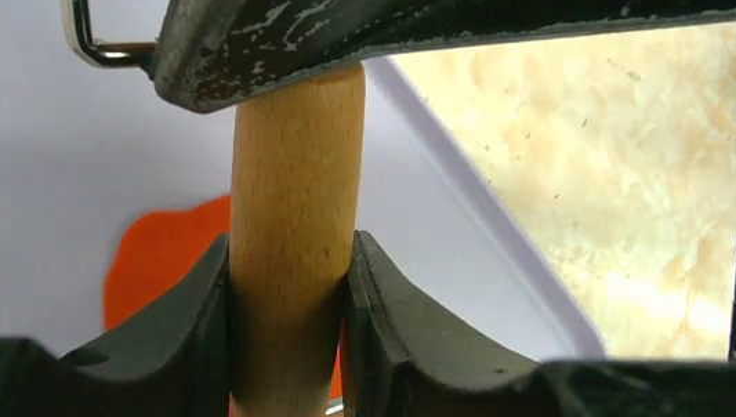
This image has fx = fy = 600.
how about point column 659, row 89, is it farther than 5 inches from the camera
Yes

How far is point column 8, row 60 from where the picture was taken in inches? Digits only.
8.0

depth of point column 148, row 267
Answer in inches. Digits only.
8.5

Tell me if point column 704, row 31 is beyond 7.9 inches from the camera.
Yes

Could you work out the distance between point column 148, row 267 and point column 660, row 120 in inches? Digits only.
10.8

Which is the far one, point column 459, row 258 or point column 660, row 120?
point column 660, row 120

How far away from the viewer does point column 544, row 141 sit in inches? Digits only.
11.9

